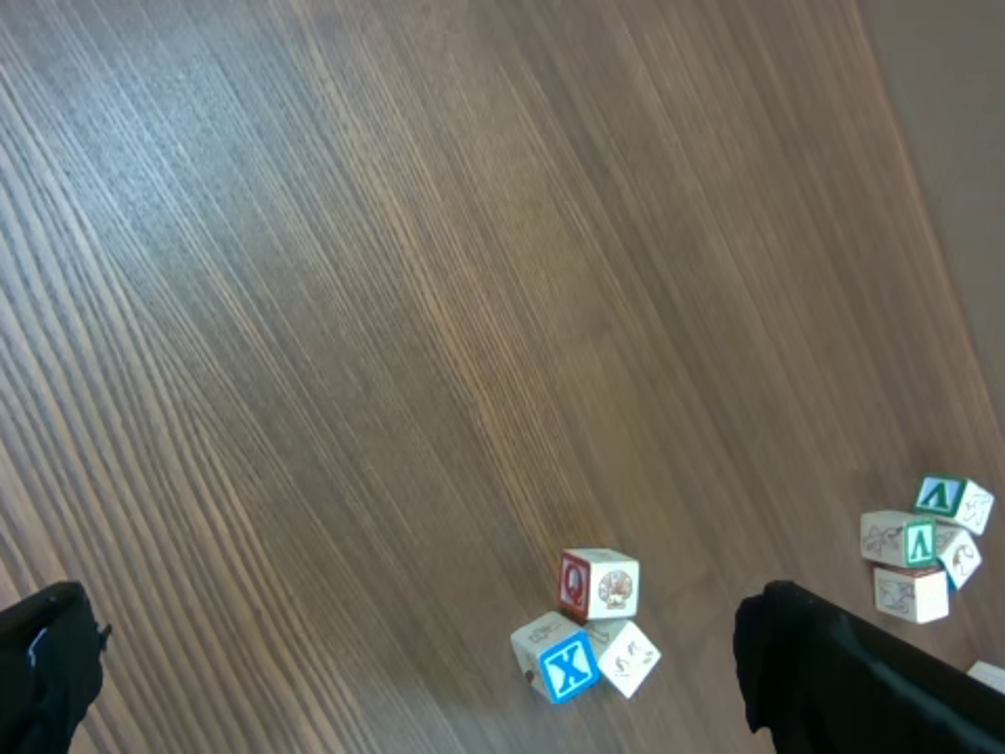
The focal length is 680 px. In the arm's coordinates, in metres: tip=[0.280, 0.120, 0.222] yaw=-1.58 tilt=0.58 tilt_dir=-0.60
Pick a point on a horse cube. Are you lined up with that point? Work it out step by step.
Horse cube: at (555, 656)
Going straight down, the gripper lands at: (250, 459)
Offset right in the picture: about 0.147 m
Offset up in the picture: about -0.100 m
Picture right, in the arm's axes = (cos(yaw), sin(yaw)) = (cos(-1.58), sin(-1.58)) = (-0.009, -1.000)
Picture up, in the arm's axes = (-sin(yaw), cos(yaw)) = (1.000, -0.009)
Move = offset right * picture right + offset up * picture up = 0.147 * (-0.009, -1.000) + (-0.100) * (1.000, -0.009) = (-0.101, -0.146) m
Target = tip + move = (0.280, 0.120) + (-0.101, -0.146) = (0.179, -0.026) m
Length of the move = sqrt((-0.101)^2 + (-0.146)^2) = 0.178 m
Lined up (within 0.02 m)? 0.178 >= 0.02, so no
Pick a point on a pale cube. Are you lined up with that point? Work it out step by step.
Pale cube: at (624, 650)
Going straight down, the gripper lands at: (250, 459)
Offset right in the picture: about 0.189 m
Offset up in the picture: about -0.102 m
Picture right, in the arm's axes = (cos(yaw), sin(yaw)) = (cos(-1.58), sin(-1.58)) = (-0.009, -1.000)
Picture up, in the arm's axes = (-sin(yaw), cos(yaw)) = (1.000, -0.009)
Move = offset right * picture right + offset up * picture up = 0.189 * (-0.009, -1.000) + (-0.102) * (1.000, -0.009) = (-0.104, -0.188) m
Target = tip + move = (0.280, 0.120) + (-0.104, -0.188) = (0.176, -0.068) m
Length of the move = sqrt((-0.104)^2 + (-0.188)^2) = 0.215 m
Lined up (within 0.02 m)? 0.215 >= 0.02, so no
